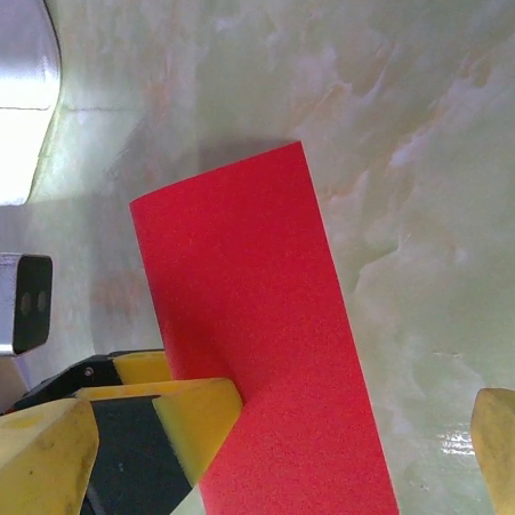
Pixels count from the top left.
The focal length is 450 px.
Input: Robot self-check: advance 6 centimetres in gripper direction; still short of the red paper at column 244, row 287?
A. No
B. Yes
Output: B
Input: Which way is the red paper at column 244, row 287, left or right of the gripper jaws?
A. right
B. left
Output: B
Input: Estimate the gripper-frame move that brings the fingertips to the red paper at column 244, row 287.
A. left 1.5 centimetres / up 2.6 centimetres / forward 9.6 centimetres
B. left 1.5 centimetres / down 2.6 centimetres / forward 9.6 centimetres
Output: B
